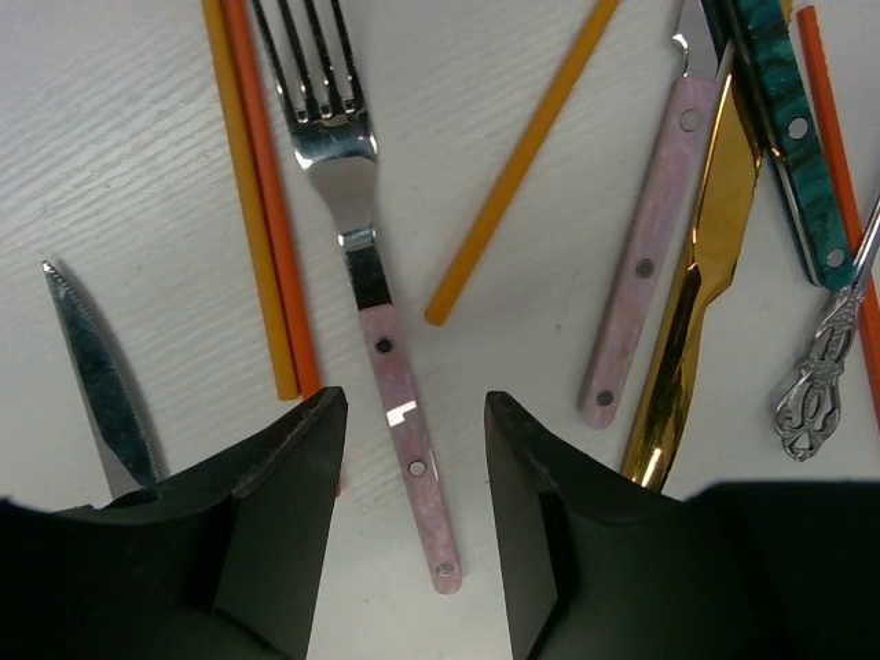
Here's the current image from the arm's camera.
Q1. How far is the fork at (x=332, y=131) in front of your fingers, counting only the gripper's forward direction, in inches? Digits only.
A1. 2.4

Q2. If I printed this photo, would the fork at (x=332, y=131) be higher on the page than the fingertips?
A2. yes

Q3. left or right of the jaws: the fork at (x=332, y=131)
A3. left

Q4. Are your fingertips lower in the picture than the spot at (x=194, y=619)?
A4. no

